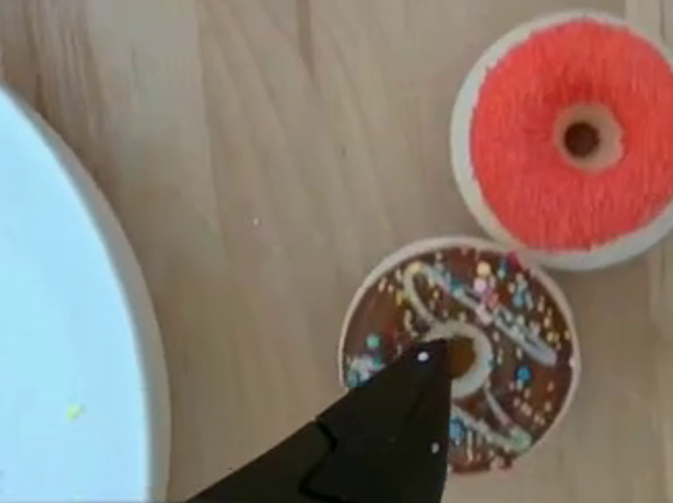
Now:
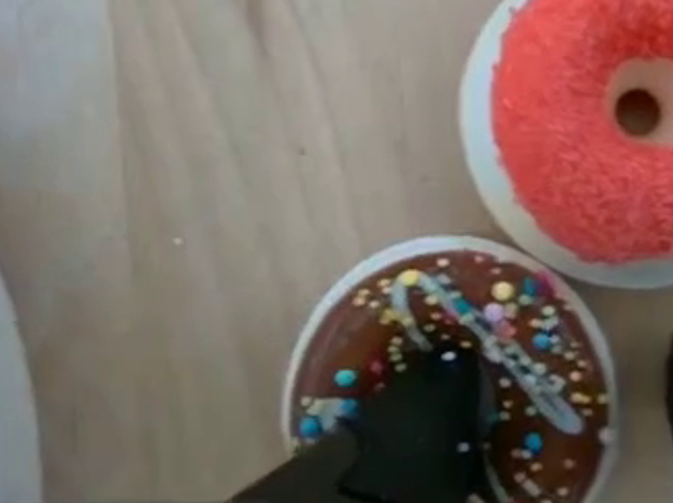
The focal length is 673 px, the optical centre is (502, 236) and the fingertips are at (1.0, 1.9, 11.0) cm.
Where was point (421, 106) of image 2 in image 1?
[431, 118]
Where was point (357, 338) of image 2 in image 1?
[381, 313]
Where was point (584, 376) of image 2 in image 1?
[553, 321]
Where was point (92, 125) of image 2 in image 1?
[188, 134]
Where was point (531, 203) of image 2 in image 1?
[495, 211]
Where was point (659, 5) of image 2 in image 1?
[592, 69]
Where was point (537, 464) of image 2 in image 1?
[528, 391]
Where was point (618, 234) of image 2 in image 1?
[553, 235]
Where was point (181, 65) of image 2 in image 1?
[252, 87]
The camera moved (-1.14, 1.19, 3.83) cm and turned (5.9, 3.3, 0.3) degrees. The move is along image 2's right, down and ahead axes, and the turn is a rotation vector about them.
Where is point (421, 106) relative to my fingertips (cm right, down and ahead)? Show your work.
In image 1: (431, 118)
Lens distortion: small
With the camera's turn undone = (431, 118) rotated by (-5.9, -3.3, -0.3) degrees = (392, 188)
Parallax in y = 188 - 106 = 82 px
Pixels from centre = 188 - 236 = -48 px
Depth = (focal length · move down - pixels from centre · move ahead) / parallax = (673 · 1.19 - (-48) · 3.83) / 82 = (800.87 - (-183.84)) / 82 = 984.71 / 82 = 12.0 cm
Right of the camera = (x - centre x) · depth / focal length = (421 - 502) · 12.0 / 673 = -1.4 cm
Down from the camera = (y - centre y) · depth / focal length = (106 - 236) · 12.0 / 673 = -2.3 cm
Offset = (right, down, depth) - fingertips = (-1.4, -2.3, 12.0) - (1.0, 1.9, 11.0) = (-2.4, -4.2, 1.0) cm
Between the fingers? no
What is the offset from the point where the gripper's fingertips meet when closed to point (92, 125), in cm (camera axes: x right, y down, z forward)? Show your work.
In image 1: (188, 134)
Lens distortion: small
With the camera's turn undone = (188, 134) rotated by (-5.9, -3.3, -0.3) degrees = (143, 204)
Parallax in y = 204 - 125 = 79 px
Pixels from centre = 204 - 236 = -32 px
Depth = (focal length · move down - pixels from centre · move ahead) / parallax = (673 · 1.19 - (-32) · 3.83) / 79 = (800.87 - (-122.56)) / 79 = 923.43 / 79 = 11.7 cm
Right of the camera = (x - centre x) · depth / focal length = (92 - 502) · 11.7 / 673 = -7.1 cm
Down from the camera = (y - centre y) · depth / focal length = (125 - 236) · 11.7 / 673 = -1.9 cm
Offset = (right, down, depth) - fingertips = (-7.1, -1.9, 11.7) - (1.0, 1.9, 11.0) = (-8.1, -3.8, 0.7) cm
Between the fingers? no
